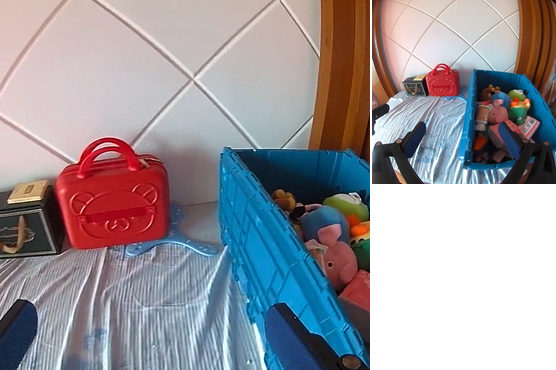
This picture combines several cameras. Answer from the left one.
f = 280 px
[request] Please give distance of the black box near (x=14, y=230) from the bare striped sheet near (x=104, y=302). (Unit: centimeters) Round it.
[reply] They're about 32 cm apart.
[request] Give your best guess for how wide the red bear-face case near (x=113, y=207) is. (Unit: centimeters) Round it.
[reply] Approximately 28 cm.
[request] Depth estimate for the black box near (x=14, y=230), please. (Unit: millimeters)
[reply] It's about 705 mm away.
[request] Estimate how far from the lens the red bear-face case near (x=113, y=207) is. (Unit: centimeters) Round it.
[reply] Somewhere near 70 cm.
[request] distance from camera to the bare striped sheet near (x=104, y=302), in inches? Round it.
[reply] About 25 in from the camera.
